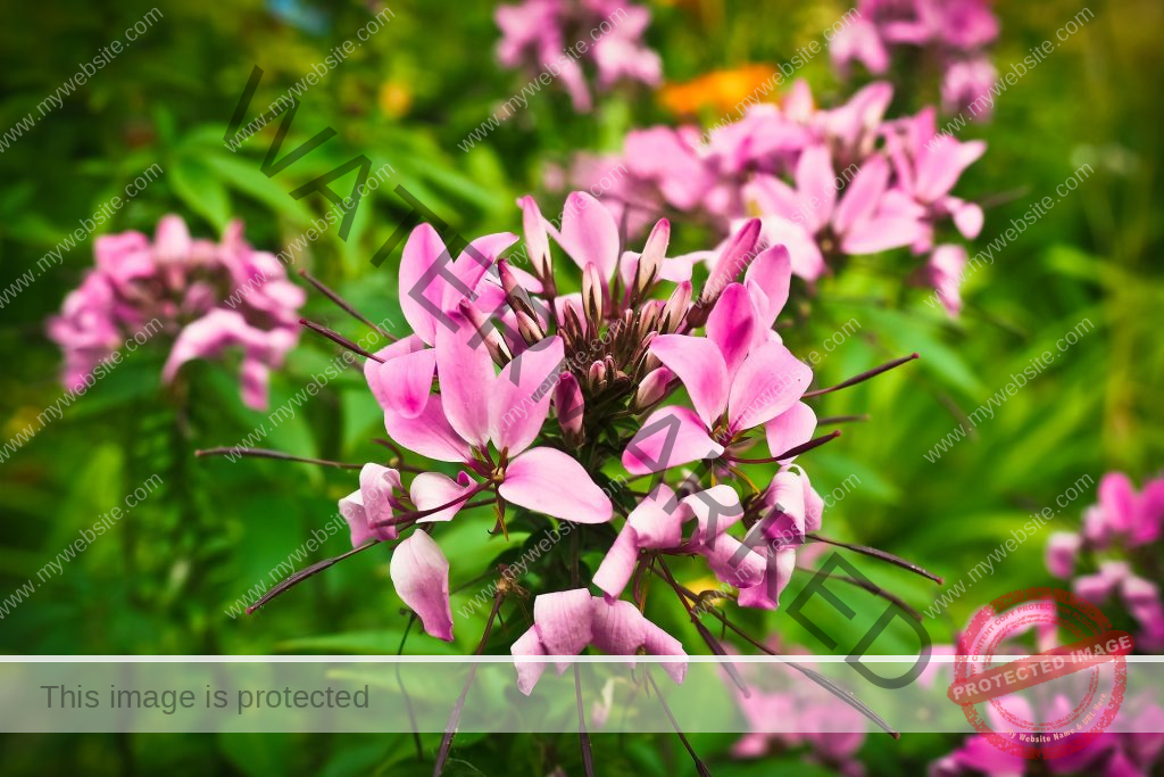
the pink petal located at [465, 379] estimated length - 3.1 cm
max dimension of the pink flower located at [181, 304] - 9.5 cm
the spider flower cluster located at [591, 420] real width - 11.1 cm
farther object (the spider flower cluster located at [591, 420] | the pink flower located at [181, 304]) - the pink flower
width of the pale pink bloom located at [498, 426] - 4.7 cm
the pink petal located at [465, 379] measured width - 1.2 cm
